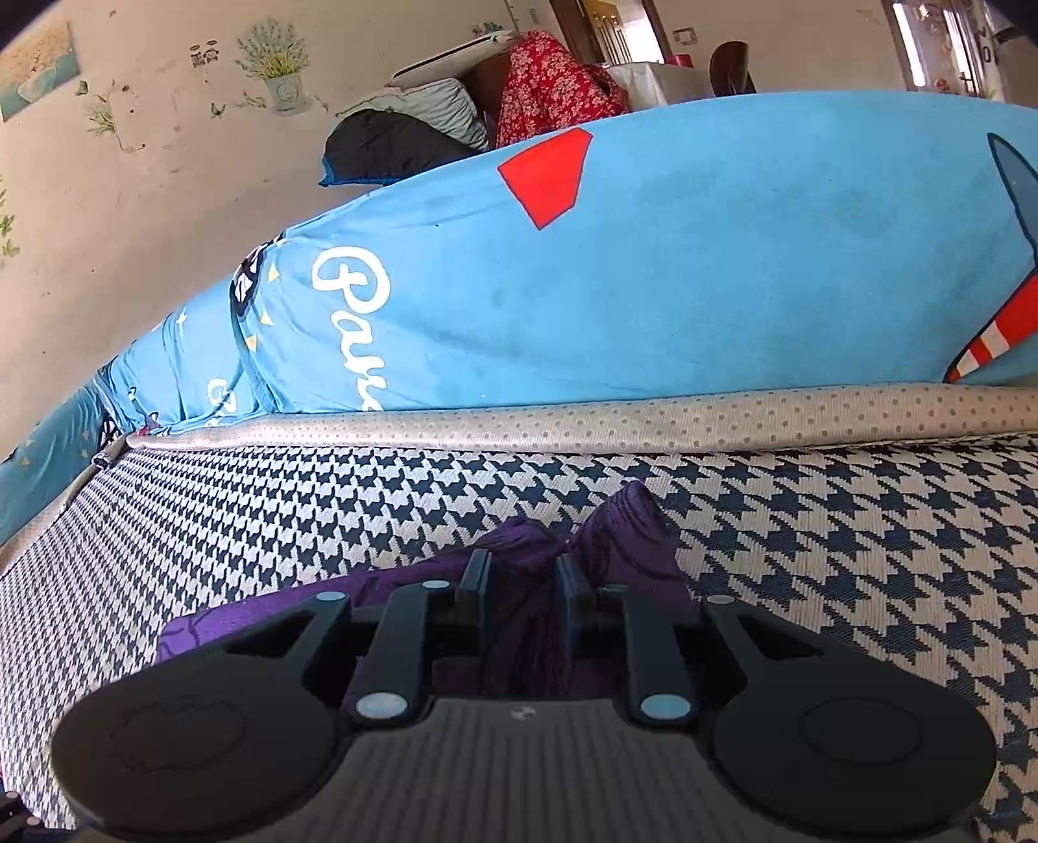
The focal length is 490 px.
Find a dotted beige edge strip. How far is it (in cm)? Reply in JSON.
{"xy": [649, 415], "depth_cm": 25.2}
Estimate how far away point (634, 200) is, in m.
0.23
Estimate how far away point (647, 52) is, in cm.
278.2
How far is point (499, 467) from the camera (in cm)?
27.9
